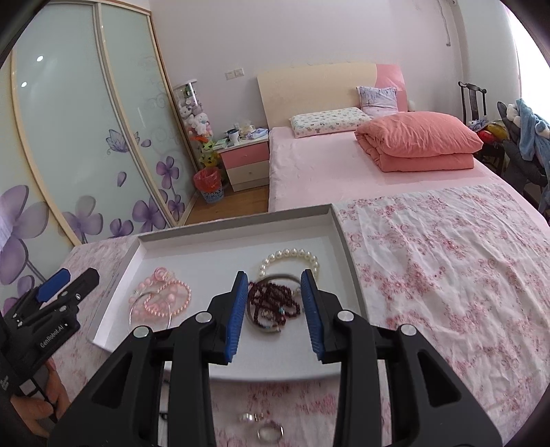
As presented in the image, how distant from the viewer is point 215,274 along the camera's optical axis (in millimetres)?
259

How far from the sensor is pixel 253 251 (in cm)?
27.7

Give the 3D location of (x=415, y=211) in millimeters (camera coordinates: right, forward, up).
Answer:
(213, 269, 18)

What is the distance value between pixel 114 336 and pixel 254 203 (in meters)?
1.623

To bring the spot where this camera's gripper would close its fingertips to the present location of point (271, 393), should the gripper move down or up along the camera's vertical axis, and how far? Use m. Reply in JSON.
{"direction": "down", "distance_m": 0.107}

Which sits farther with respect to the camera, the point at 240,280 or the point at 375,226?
the point at 375,226

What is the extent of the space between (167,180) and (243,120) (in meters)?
0.931

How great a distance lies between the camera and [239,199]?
6.185 ft

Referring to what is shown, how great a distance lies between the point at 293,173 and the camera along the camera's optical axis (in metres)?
1.103

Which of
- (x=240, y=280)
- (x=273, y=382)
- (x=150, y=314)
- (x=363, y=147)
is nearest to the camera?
(x=240, y=280)

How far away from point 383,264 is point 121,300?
1.189 ft

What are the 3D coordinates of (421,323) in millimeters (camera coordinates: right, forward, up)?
(140, 149, -95)

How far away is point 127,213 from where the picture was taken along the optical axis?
1.130 meters

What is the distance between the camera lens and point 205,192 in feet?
6.157

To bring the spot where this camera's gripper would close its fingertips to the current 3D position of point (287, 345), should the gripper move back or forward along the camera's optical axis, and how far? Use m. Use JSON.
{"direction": "forward", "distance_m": 0.041}

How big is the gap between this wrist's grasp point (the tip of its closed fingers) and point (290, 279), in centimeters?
9.1

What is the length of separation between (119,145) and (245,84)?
1264 mm

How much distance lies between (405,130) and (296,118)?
106.3 cm

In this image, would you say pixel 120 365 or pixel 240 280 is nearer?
pixel 120 365

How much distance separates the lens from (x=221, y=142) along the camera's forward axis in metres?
1.815

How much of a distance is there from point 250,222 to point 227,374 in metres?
0.197

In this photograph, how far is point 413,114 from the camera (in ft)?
2.937

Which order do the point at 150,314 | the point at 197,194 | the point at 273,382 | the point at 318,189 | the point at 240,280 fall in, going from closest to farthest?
the point at 240,280 → the point at 273,382 → the point at 150,314 → the point at 318,189 → the point at 197,194

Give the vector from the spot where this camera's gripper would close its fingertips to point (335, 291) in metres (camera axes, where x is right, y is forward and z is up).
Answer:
(0.061, 0.075, -0.033)

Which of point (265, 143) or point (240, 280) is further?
point (265, 143)

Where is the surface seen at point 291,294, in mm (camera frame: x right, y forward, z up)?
(17, 203, -70)

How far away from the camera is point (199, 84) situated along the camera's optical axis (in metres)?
1.654
